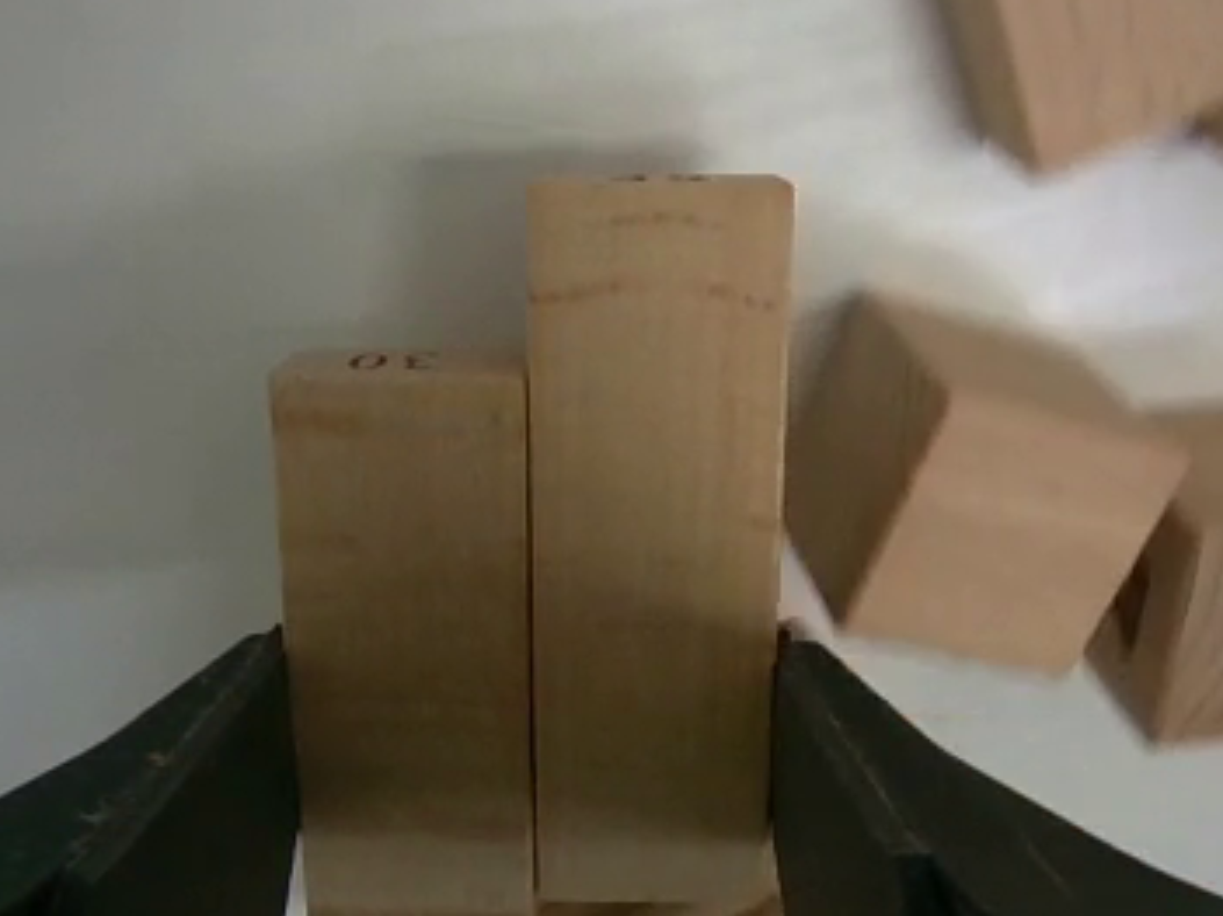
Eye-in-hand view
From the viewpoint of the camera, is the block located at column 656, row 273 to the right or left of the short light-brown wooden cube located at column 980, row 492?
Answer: left
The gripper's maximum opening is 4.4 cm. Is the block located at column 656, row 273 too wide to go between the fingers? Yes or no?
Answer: no
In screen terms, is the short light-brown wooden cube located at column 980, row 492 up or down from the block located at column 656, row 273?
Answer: down
